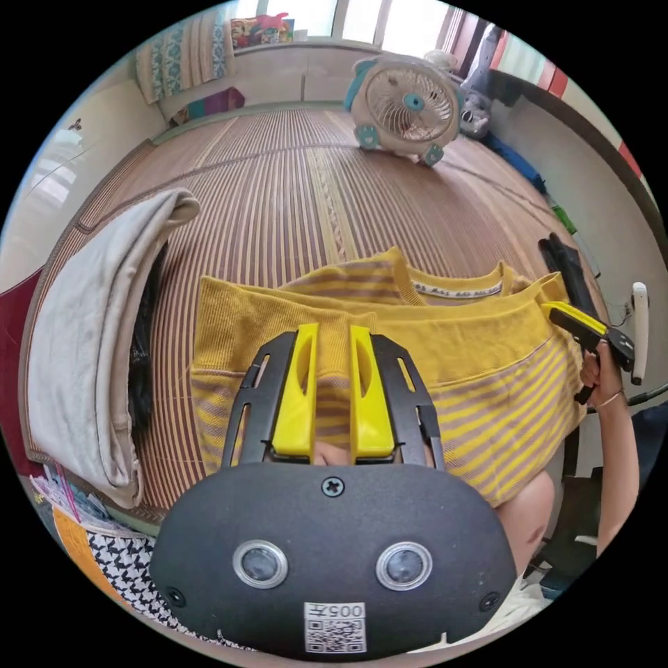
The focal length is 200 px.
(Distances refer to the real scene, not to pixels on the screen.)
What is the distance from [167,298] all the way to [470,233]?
533 mm

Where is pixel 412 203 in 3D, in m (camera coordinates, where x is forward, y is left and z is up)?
(0.303, -0.144, 0.255)

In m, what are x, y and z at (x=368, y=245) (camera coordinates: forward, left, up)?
(0.252, -0.044, 0.129)

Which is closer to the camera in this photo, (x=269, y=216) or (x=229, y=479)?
(x=229, y=479)

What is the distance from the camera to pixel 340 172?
30.8 cm

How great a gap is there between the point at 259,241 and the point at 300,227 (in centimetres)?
6.0

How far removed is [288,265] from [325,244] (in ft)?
0.19

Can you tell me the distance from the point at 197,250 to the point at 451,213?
470 mm

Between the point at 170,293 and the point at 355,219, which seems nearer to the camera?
the point at 170,293

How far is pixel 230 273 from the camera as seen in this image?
22.2 cm

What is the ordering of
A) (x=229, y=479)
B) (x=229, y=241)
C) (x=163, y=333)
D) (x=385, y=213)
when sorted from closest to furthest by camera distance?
(x=229, y=479), (x=163, y=333), (x=229, y=241), (x=385, y=213)

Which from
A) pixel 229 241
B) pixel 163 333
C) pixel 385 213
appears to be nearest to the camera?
pixel 163 333

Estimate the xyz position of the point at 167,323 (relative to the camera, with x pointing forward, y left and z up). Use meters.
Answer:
(0.201, 0.224, 0.019)

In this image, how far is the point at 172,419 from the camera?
0.17 meters

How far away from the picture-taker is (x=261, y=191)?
276 mm

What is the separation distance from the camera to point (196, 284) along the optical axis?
8.57 inches

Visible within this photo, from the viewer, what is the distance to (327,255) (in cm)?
23.9

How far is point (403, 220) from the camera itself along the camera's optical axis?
11.12 inches

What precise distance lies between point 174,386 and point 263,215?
0.881 ft

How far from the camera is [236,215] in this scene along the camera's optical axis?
25.5cm

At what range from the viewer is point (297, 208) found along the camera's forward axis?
0.858 feet

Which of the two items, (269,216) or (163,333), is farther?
(269,216)

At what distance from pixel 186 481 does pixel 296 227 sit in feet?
1.19
